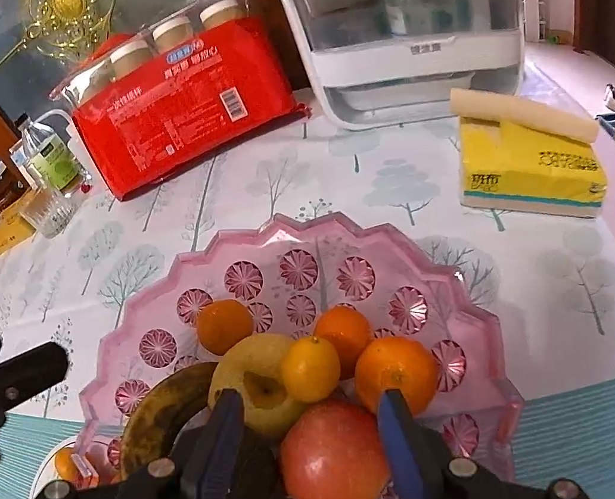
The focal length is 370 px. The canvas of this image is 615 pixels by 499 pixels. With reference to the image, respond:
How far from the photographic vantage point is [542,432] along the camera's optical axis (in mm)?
176

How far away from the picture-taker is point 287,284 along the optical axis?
10.36 inches

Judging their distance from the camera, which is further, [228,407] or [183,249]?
[183,249]

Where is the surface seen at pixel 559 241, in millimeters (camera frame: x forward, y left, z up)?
(258, -214, 15)

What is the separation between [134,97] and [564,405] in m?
0.545

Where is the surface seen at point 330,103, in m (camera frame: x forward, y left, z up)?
(0.396, -0.026, 0.169)

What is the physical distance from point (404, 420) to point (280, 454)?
108mm

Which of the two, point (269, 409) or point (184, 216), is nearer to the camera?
point (269, 409)

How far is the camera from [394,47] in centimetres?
32.0

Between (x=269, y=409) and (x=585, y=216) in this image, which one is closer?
(x=269, y=409)

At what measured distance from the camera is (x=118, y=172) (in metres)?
0.452

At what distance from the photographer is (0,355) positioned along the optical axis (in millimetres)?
387

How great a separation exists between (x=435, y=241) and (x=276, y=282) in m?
0.137

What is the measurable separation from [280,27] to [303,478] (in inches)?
21.56

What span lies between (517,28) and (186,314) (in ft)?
1.428

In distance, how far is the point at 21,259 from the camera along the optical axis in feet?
1.758

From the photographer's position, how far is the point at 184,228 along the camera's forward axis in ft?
1.327

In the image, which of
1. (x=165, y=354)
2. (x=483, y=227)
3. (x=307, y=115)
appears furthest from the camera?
(x=307, y=115)

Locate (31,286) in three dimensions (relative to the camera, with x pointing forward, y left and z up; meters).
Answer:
(0.458, 0.440, -0.041)

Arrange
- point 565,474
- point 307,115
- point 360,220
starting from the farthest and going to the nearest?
point 307,115
point 360,220
point 565,474

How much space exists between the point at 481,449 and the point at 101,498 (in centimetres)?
16.1

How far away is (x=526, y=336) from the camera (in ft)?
0.722

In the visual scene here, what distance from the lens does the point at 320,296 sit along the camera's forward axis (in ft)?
0.838
